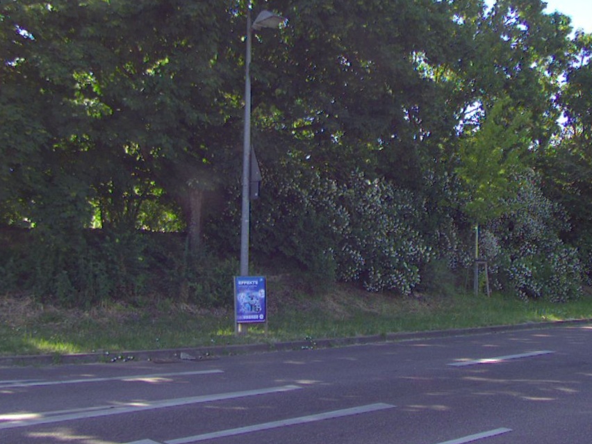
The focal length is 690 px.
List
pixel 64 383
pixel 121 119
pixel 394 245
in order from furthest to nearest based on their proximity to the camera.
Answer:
pixel 394 245 → pixel 121 119 → pixel 64 383

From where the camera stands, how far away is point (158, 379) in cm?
905

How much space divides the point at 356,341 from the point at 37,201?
6.87m

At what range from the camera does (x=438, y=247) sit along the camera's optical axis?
78.3 ft

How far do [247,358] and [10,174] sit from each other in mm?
5516

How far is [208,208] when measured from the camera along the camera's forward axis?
62.0 ft

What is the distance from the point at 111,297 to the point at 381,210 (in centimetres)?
911

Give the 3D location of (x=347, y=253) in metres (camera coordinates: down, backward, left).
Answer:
(0.89, -20.19, -1.50)

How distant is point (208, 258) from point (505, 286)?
1212 centimetres

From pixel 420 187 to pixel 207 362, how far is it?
52.1 ft

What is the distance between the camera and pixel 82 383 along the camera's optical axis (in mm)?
8606

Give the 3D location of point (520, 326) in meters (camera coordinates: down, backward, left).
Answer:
(2.62, -18.00, -5.76)

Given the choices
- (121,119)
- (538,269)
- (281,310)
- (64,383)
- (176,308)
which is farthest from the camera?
(538,269)

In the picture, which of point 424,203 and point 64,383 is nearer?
point 64,383

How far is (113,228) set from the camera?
1643 cm

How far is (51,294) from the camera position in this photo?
14.2 metres

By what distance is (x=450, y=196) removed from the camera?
85.7 feet

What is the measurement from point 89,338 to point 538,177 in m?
19.7

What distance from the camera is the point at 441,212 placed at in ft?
83.6

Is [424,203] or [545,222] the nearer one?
[424,203]

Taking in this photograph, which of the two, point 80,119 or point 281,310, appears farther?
point 281,310

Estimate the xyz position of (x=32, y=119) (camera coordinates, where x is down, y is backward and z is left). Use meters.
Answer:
(-1.75, -12.19, 4.71)

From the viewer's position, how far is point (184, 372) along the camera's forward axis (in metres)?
9.54
